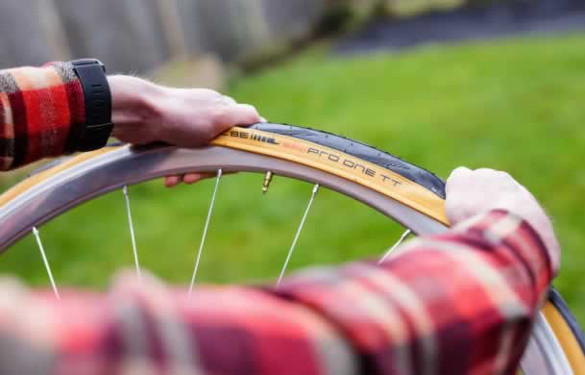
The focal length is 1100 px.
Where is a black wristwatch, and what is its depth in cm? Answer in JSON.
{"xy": [94, 105], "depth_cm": 82.4}
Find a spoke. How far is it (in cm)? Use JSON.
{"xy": [205, 232], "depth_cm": 86.0}
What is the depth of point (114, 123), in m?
0.841
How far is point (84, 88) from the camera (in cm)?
81.6
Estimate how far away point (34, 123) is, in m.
0.805
